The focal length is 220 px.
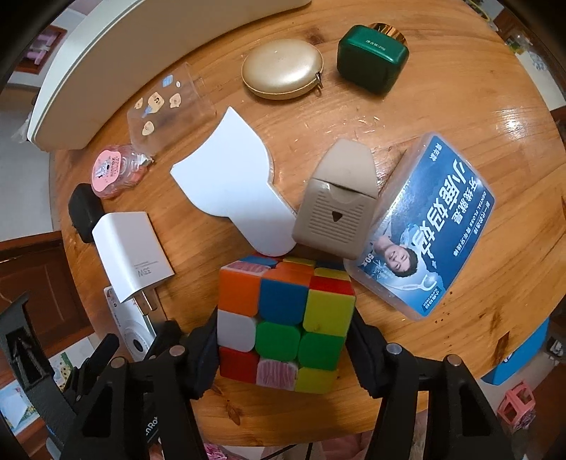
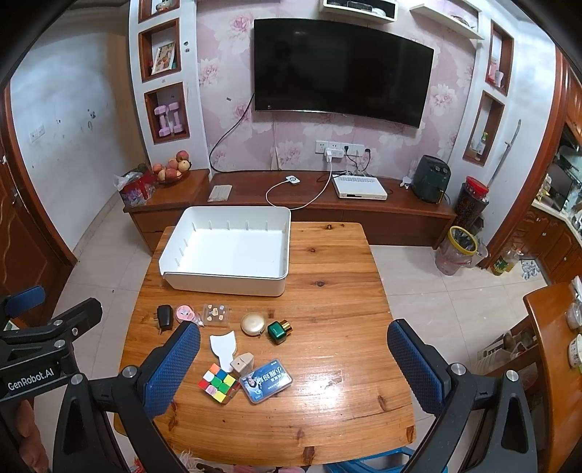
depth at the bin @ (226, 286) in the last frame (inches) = 19
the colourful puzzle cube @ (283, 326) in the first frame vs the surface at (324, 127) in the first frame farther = surface at (324, 127) in the first frame
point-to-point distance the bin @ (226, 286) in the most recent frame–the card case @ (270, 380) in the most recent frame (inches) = 9
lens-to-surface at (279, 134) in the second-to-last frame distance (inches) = 4
